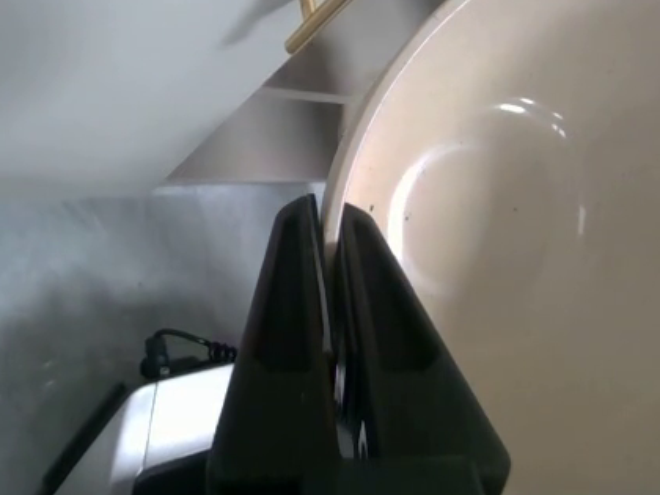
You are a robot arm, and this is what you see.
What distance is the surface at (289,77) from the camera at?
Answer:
about 47.1 cm
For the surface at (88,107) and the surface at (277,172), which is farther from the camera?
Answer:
the surface at (277,172)
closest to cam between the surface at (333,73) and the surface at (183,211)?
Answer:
the surface at (333,73)
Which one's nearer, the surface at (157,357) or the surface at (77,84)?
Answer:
the surface at (77,84)
